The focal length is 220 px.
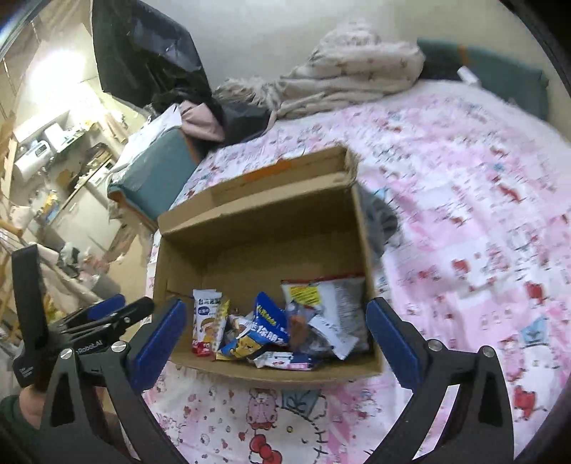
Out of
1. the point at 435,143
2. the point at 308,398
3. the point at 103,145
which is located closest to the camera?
the point at 308,398

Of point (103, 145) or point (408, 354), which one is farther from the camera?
point (103, 145)

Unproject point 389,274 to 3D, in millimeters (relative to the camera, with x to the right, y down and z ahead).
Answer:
(157, 51, 274)

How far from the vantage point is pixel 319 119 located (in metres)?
0.724

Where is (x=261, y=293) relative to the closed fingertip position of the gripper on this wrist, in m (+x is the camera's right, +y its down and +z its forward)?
(-0.018, 0.026, 0.109)

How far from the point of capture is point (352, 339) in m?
0.200

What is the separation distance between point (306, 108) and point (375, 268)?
757 millimetres

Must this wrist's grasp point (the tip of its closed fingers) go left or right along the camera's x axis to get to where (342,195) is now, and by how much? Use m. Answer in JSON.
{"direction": "right", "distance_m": 0.068}

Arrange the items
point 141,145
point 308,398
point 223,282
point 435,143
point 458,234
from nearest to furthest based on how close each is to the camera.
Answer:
point 308,398 → point 458,234 → point 223,282 → point 435,143 → point 141,145

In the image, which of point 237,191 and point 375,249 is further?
point 237,191

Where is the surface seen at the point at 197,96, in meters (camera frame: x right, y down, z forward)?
(-0.392, -0.702, 0.883)

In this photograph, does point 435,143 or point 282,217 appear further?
point 435,143

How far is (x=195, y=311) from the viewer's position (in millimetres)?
318

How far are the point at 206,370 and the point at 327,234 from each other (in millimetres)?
234

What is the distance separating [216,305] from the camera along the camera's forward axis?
307 millimetres

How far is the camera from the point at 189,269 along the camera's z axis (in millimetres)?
347

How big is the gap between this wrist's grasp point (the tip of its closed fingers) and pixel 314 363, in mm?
123

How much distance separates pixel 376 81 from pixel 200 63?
866mm

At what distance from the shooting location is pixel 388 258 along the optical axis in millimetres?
288

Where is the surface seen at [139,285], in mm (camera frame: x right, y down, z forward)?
(-1000, 347, 1360)

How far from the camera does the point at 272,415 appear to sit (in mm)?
213

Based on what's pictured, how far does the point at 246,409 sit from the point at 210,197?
400 mm

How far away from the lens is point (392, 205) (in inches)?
13.24

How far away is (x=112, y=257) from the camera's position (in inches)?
76.45

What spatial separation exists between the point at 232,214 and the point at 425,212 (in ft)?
0.967

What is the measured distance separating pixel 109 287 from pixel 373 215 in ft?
6.033

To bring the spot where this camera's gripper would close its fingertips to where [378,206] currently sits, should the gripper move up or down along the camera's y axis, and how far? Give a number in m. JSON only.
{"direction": "up", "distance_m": 0.085}
